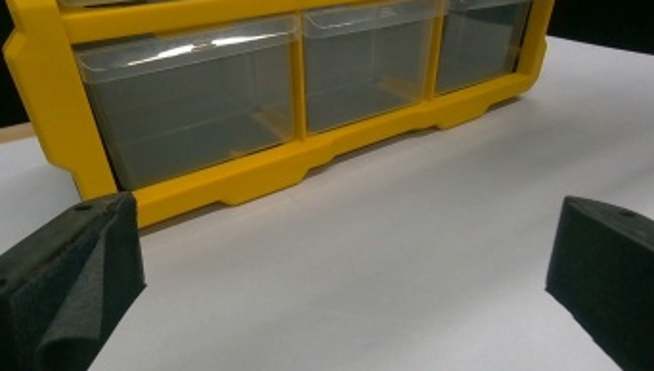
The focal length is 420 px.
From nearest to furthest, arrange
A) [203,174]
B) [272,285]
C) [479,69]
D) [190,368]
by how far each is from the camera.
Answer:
[190,368] → [272,285] → [203,174] → [479,69]

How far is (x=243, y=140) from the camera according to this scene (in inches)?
9.94

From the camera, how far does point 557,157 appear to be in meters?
0.310

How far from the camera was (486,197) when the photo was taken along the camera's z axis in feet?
0.877

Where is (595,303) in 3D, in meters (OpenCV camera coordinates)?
(0.053, 0.023, 0.084)

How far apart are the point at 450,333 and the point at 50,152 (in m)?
0.194

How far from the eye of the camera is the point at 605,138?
33.7 cm

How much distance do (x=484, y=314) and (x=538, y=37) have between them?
289mm

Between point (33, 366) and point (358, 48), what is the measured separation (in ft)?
0.837

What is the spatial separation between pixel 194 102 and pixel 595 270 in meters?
0.197

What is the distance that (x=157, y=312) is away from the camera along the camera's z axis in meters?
0.184

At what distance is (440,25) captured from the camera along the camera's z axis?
307mm

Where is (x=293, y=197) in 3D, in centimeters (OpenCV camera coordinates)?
(-2.2, 0.8, 26.6)

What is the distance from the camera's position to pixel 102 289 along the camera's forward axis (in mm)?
75

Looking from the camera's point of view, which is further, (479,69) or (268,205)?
(479,69)

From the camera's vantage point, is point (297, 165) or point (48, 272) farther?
point (297, 165)

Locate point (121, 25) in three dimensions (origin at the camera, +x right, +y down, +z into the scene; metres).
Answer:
(-0.091, -0.071, 0.179)

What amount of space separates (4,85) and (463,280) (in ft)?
4.730

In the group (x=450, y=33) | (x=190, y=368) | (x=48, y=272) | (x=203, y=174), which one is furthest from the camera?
(x=450, y=33)

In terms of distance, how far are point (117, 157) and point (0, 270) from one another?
169 millimetres

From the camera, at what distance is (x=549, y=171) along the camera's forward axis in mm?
295

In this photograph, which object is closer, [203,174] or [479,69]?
[203,174]

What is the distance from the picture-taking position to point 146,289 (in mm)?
195
